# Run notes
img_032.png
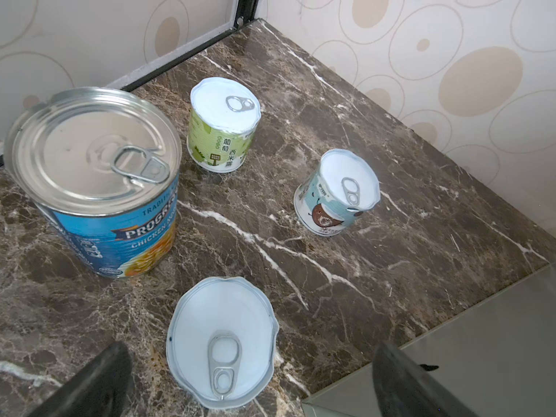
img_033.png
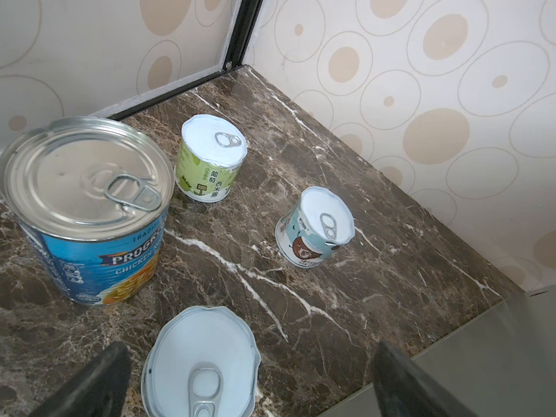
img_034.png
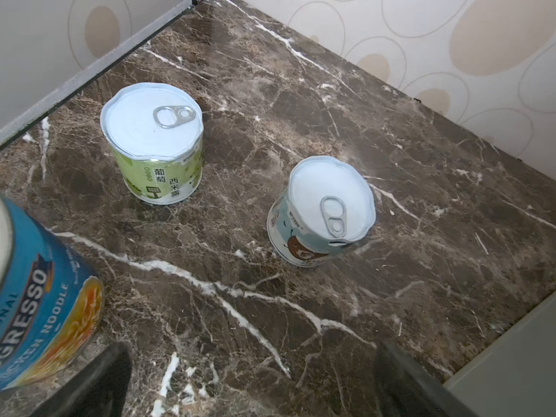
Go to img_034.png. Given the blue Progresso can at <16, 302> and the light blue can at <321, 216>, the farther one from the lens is the light blue can.
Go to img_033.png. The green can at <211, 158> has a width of 6.6 centimetres.
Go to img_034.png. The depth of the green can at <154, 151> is 18.1 centimetres.
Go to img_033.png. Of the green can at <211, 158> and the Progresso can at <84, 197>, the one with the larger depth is the green can.
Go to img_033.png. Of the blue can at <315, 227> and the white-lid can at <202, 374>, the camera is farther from the blue can.
